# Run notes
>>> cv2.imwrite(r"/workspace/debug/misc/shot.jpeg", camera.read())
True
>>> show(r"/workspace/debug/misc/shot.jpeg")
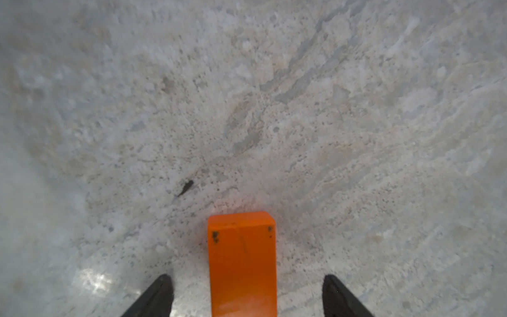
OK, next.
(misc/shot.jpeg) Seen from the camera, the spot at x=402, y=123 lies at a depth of 115 millimeters.
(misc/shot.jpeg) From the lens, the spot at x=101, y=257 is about 89 millimeters away.
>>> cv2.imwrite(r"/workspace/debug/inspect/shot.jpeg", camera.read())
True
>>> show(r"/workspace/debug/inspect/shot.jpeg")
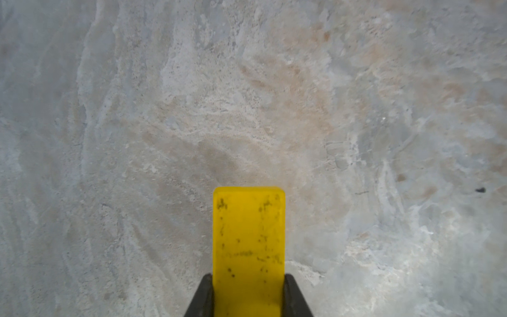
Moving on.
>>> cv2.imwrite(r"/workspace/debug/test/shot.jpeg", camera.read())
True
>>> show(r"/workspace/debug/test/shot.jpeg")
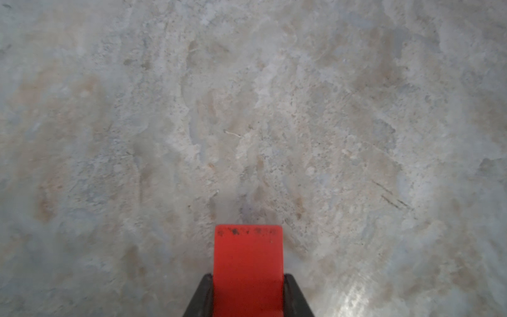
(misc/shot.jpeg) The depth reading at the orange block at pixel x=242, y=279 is 87 millimeters.
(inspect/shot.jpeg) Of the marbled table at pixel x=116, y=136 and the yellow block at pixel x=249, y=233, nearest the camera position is the yellow block.
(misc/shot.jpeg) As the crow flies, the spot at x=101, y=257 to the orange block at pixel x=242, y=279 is 63 millimeters.
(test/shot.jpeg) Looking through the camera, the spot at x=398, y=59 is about 153 millimeters away.
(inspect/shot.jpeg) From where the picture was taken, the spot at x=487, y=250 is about 125 millimeters away.
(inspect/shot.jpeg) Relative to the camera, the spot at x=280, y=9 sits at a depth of 140 millimeters.
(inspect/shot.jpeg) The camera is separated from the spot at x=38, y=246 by 163 millimeters.
